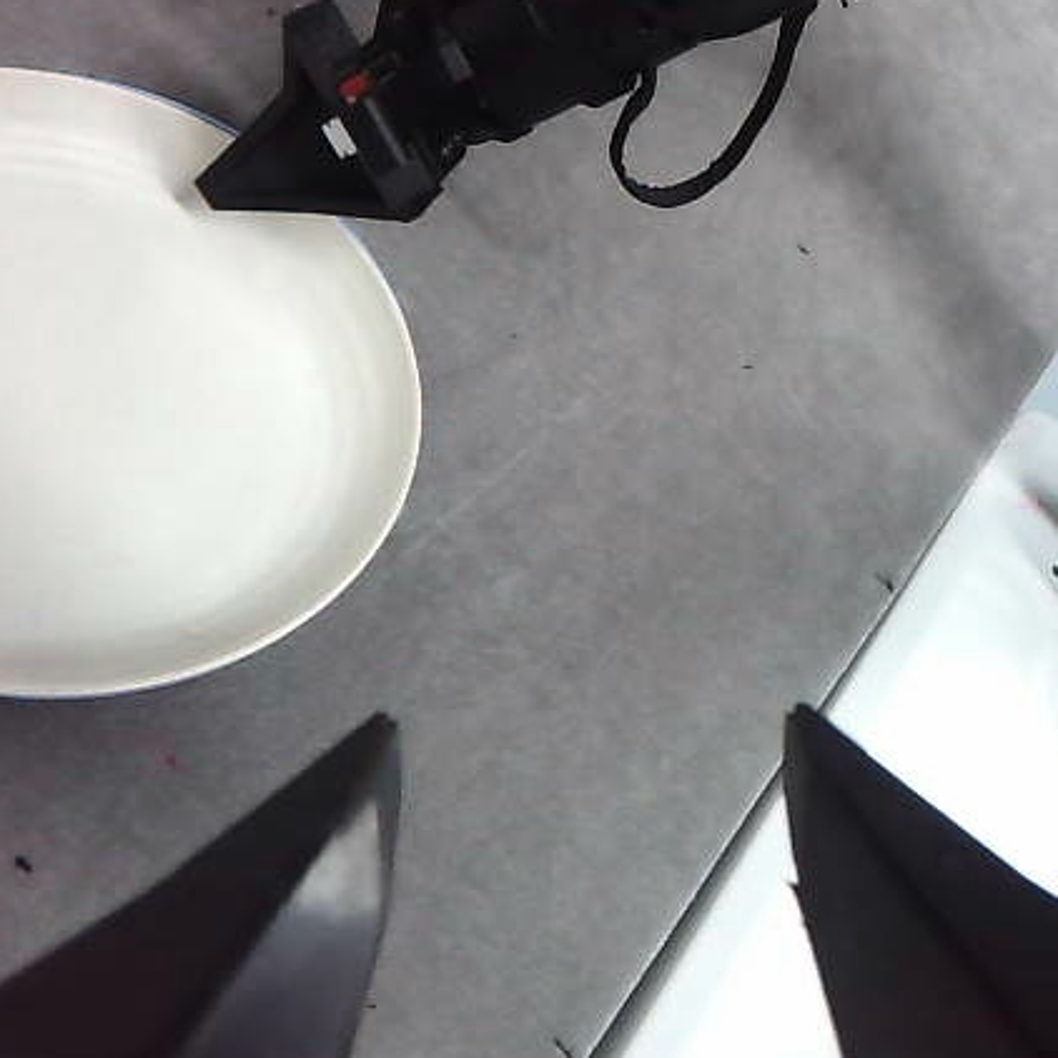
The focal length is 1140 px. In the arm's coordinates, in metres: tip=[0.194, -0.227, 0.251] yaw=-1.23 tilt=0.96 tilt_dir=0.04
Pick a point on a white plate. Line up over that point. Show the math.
White plate: pixel (53, 397)
Spot straight below the gripper: (268, 989)
Gap right in the image ≈ -0.086 m
Gap up in the image ≈ 0.148 m
Image right, in the arm's axes = (cos(yaw), sin(yaw)) = (cos(-1.23), sin(-1.23)) = (0.334, -0.942)
Image up, in the arm's axes = (-sin(yaw), cos(yaw)) = (0.942, 0.334)
Move = gap right × image right + gap up × image up = -0.086 × (0.334, -0.942) + 0.148 × (0.942, 0.334) = (0.111, 0.130) m
Target = tip + move = (0.194, -0.227) + (0.111, 0.130) = (0.305, -0.097) m
Distance to move = √(0.111² + 0.130²) = 0.171 m
Lined up before the move (within 0.02 m)? 0.171 ≥ 0.02, so no
